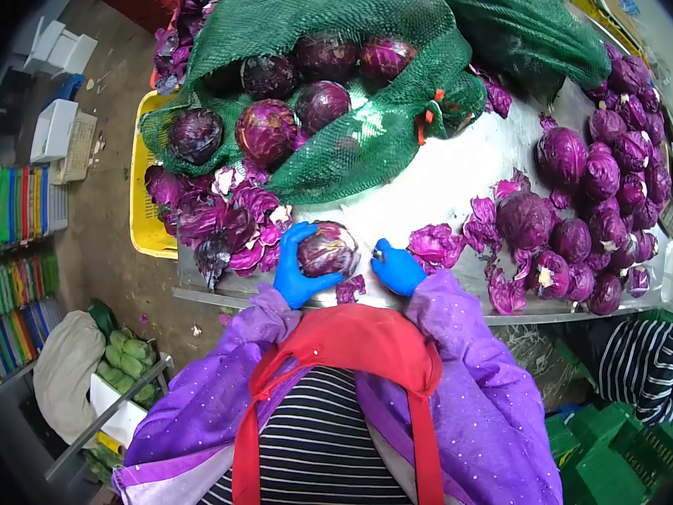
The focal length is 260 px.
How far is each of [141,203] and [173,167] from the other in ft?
1.74

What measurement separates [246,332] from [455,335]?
11.89 inches

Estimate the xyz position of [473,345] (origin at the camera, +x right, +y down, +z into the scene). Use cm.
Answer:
(19.1, 13.1, 31.0)

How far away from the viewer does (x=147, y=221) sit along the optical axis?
2.573 ft

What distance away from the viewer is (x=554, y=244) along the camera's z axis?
1.407 ft

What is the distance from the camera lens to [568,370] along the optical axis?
1.23m

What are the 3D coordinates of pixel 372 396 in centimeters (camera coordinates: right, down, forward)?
(2.9, 12.1, 19.3)

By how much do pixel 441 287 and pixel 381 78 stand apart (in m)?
0.36

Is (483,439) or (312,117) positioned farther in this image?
(312,117)

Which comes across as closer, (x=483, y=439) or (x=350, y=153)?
(x=483, y=439)

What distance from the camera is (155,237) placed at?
2.700ft

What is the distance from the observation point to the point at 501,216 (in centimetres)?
41.9

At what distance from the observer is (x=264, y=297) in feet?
1.24

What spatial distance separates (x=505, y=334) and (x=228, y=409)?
4.998ft

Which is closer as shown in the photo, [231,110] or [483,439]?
[483,439]

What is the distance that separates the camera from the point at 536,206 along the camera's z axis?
35.2 centimetres

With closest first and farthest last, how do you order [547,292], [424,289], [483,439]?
[483,439] → [424,289] → [547,292]

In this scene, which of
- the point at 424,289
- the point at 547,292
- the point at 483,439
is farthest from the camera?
the point at 547,292

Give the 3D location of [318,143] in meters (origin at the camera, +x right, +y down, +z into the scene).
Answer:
(-0.030, -0.167, 0.372)

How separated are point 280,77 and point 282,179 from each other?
0.633 ft

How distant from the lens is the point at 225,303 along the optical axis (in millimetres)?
491

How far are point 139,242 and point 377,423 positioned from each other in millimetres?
974

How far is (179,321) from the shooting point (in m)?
1.30
